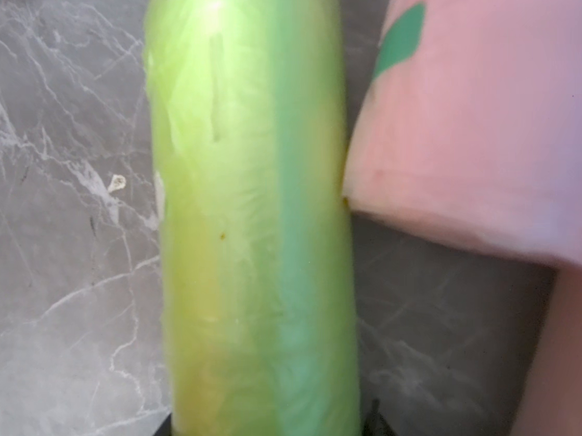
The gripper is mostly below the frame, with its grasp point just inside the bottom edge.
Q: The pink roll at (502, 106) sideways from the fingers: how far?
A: 36 mm right
